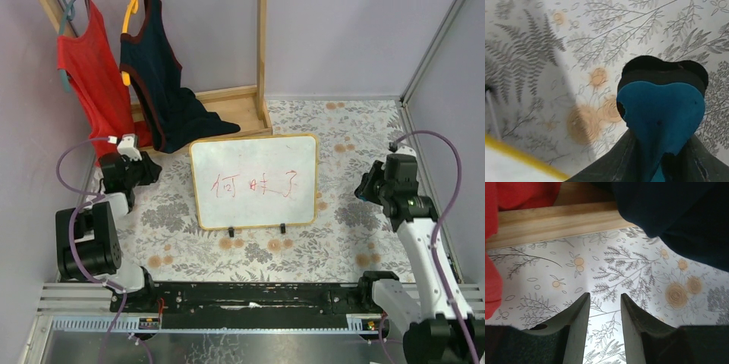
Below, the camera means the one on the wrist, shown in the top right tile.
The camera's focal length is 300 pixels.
which one closer to camera, point 672,38 or the blue eraser seen at 661,109?
=> The blue eraser seen at 661,109
please estimate depth for point 572,45
(Unit: centimetres)
=> 33.8 centimetres
Camera-to-point 572,112 range in centimetres?
=> 34.1 centimetres
Point 573,153: how much farther than point 682,142 in centimetres?
=> 22.5 centimetres
Tell me the distance from the viewpoint to point 565,17. (Unit: centimetres)
=> 34.1 centimetres
I want to know how far point 546,3 is from the camera. (Unit: centimetres)
=> 35.0 centimetres
distance point 572,45 and point 546,3
(Unit: centimetres)
=> 5.7 centimetres
